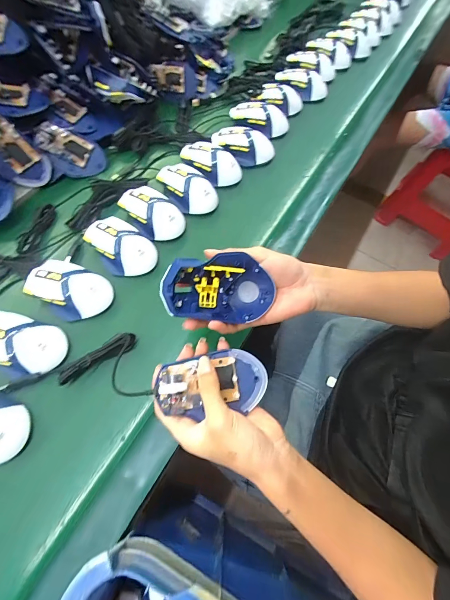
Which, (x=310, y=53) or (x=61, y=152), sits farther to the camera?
(x=310, y=53)

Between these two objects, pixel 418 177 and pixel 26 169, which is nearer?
pixel 26 169

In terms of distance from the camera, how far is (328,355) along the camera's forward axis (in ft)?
1.607

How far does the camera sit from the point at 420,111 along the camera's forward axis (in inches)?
34.34

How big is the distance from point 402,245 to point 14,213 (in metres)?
1.456

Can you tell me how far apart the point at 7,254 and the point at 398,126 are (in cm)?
118.6

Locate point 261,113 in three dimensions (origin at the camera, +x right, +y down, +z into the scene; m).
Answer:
(0.075, -0.372, 0.543)

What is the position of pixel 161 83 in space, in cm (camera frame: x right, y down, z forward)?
(-12.9, -45.2, 57.9)

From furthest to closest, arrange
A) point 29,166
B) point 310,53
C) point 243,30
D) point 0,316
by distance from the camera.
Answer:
point 243,30
point 310,53
point 29,166
point 0,316

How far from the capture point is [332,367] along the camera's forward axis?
19.01 inches

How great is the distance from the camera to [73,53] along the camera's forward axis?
0.507 m

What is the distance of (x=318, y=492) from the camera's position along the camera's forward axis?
0.934 ft

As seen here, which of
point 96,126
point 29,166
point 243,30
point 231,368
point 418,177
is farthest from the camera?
point 418,177

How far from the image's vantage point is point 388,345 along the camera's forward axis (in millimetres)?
431

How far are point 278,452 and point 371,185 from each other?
4.571 ft

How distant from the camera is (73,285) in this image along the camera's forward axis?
414 mm

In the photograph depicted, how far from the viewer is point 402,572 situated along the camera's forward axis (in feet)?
0.879

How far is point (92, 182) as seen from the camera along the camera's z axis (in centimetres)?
49.8

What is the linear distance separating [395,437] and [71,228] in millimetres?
560

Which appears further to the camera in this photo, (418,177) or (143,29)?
(418,177)

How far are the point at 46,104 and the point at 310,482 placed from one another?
660mm

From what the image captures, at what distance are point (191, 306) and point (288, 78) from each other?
24.07 inches

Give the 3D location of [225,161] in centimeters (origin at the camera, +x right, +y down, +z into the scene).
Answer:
(0.3, -25.1, 50.2)
